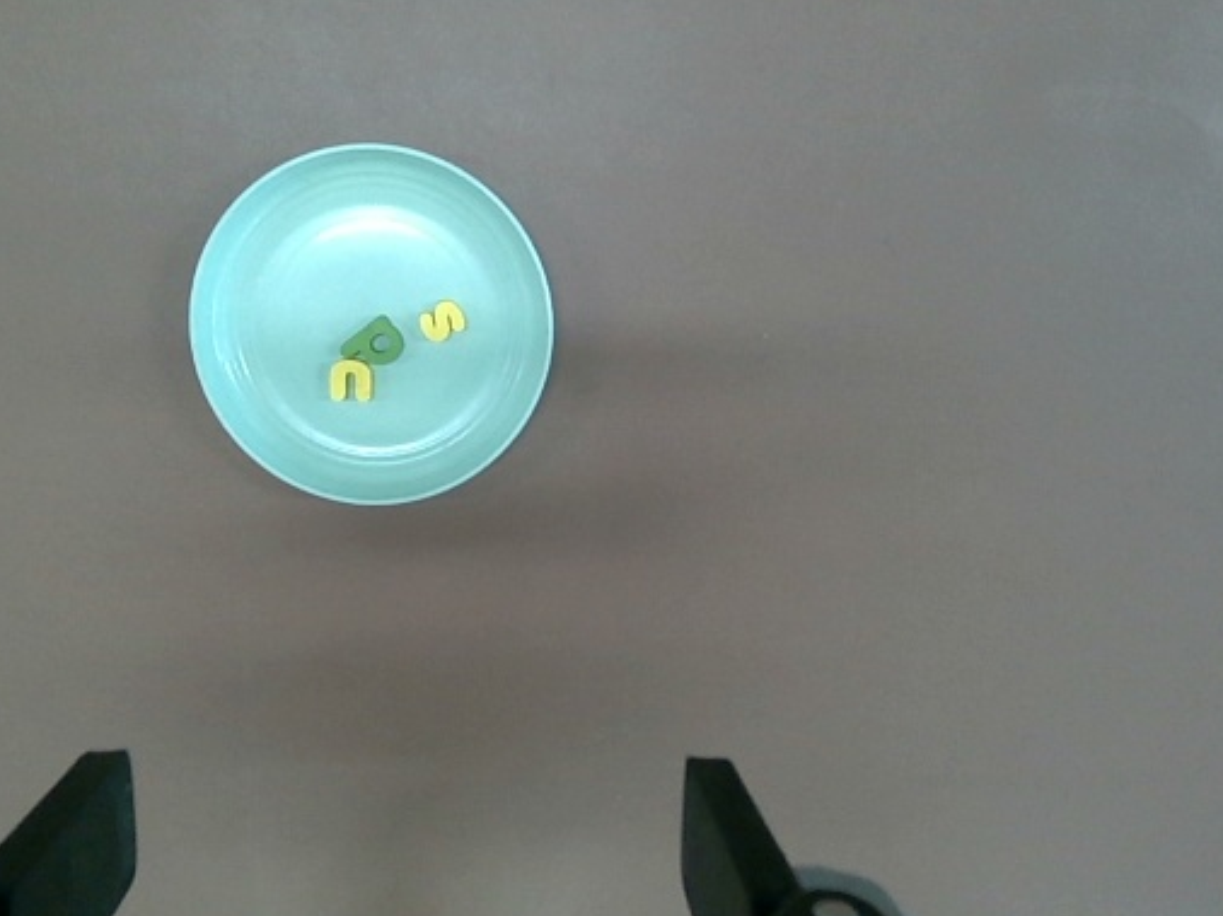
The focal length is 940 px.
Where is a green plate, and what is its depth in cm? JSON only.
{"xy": [259, 245], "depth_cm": 51.6}
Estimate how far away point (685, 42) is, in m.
0.50
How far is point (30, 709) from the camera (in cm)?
59.0
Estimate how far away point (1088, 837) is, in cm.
62.8
